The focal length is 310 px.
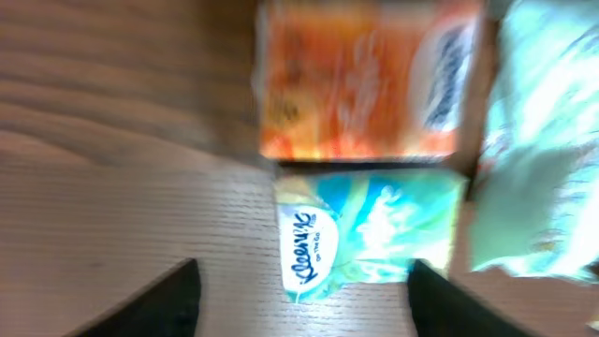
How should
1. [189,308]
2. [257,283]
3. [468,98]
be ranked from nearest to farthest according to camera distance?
1. [189,308]
2. [468,98]
3. [257,283]

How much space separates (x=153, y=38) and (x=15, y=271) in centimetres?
14.0

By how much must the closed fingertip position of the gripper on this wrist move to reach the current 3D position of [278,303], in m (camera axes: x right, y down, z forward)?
(-0.012, 0.041, 0.072)

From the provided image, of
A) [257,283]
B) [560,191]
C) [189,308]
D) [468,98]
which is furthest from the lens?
[257,283]

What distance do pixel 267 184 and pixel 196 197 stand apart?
3.5 cm

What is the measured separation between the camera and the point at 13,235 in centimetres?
14.7

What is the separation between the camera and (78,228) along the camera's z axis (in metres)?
0.147

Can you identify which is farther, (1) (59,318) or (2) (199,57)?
(1) (59,318)

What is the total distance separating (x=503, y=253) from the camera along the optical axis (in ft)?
0.379

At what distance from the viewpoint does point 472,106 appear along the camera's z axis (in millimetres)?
134

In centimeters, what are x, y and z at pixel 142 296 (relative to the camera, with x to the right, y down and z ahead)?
(-3.8, 3.0, 7.1)

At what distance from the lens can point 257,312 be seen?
169 mm

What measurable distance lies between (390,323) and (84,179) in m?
0.177

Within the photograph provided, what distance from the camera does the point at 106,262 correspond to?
0.507 feet

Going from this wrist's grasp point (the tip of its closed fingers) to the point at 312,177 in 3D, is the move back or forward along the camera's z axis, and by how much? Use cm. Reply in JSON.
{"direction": "forward", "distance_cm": 1.8}

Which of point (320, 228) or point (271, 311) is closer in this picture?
point (320, 228)

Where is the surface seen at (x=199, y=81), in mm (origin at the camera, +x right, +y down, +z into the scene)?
(-43, -36, 126)

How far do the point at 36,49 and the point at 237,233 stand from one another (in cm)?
11.3

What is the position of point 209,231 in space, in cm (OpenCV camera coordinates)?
(-4.6, 3.1, 15.0)

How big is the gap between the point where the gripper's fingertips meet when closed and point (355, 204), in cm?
3.5

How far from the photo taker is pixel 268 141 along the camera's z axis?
10.6cm

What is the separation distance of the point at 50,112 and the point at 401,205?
151 millimetres

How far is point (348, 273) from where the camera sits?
0.124 meters

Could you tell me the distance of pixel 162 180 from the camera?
140 millimetres

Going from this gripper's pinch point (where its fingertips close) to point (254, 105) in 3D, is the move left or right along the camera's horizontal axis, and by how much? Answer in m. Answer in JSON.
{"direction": "left", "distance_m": 0.020}

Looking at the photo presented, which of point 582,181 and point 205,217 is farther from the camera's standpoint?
point 205,217

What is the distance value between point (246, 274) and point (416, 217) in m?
0.092
